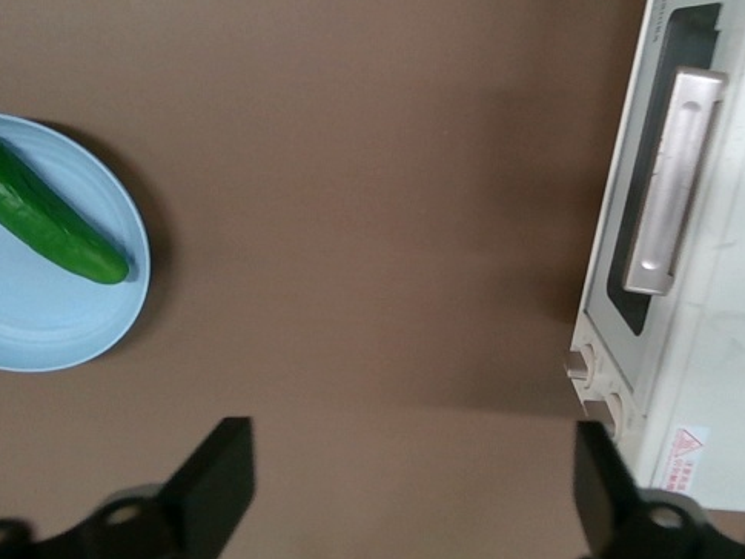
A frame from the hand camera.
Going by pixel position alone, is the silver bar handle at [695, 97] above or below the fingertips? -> Above
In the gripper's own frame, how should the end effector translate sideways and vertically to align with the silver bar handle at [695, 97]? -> Right: 0.14 m, up: 0.10 m
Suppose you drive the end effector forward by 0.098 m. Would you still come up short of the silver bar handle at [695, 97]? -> Yes
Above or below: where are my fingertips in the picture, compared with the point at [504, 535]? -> Above
